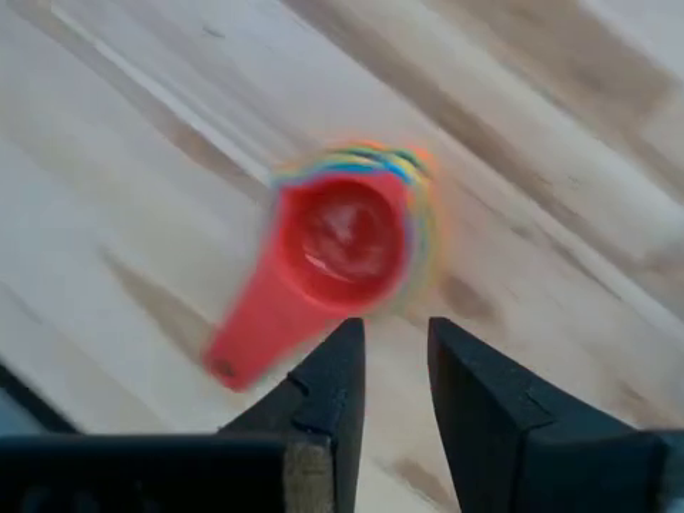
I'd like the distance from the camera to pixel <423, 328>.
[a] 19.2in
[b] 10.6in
b
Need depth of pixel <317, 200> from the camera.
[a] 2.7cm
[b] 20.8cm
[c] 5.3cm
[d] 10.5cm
b
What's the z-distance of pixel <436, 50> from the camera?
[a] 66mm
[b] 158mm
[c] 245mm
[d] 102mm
c
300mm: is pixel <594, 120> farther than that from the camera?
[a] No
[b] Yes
a
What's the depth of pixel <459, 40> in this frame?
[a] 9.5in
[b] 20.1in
a
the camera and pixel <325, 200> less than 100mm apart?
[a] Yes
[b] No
b
